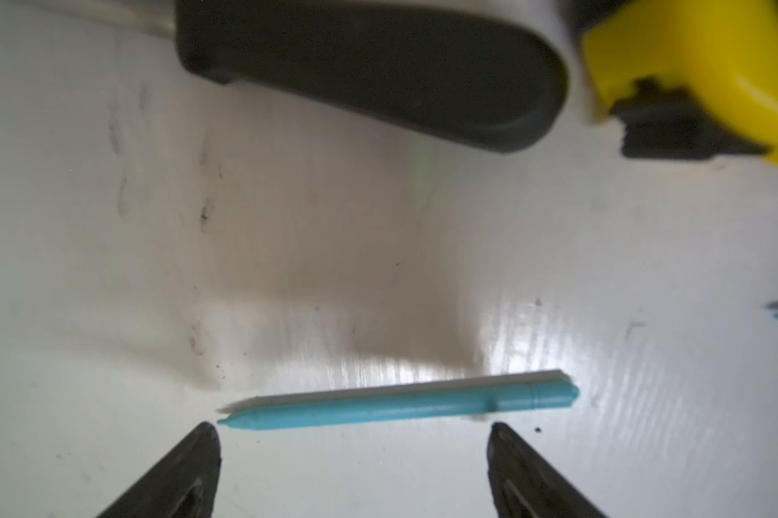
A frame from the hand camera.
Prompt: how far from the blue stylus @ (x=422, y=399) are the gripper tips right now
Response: 1.0 inches

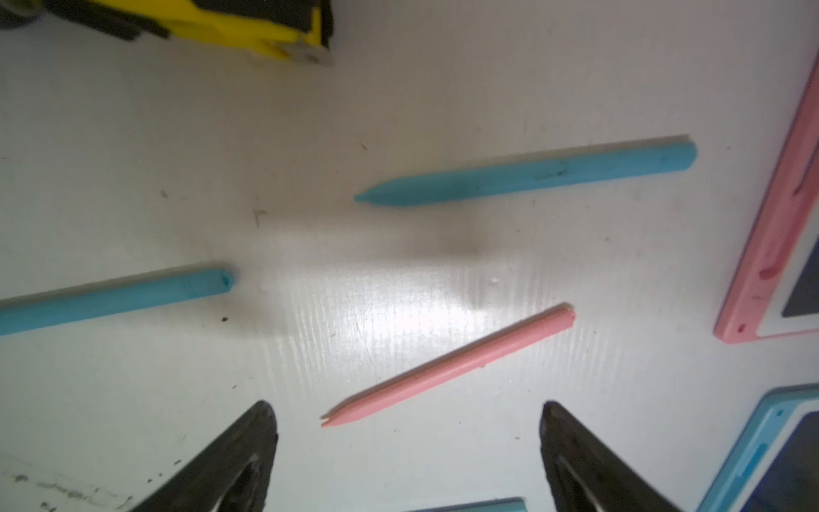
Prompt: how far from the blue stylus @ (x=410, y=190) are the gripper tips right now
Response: 2.8 inches

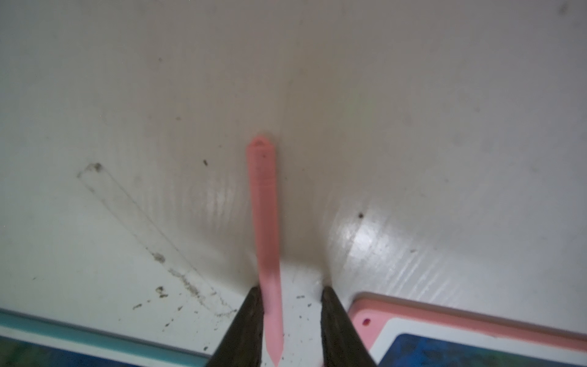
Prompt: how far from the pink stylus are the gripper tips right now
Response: 2.7 inches

